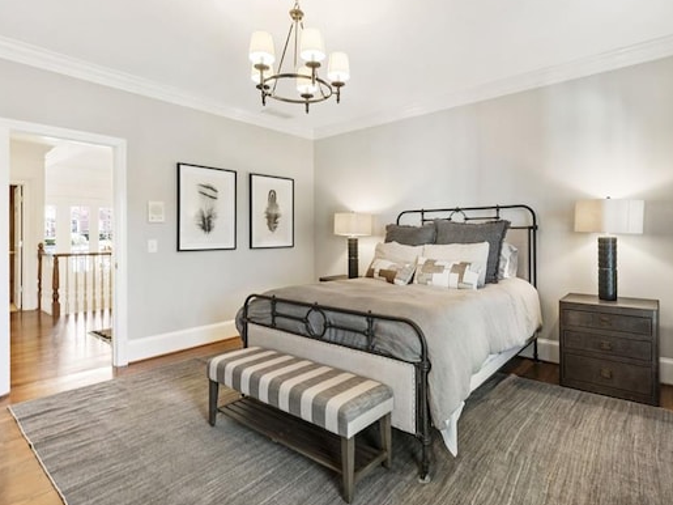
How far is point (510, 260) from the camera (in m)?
3.646
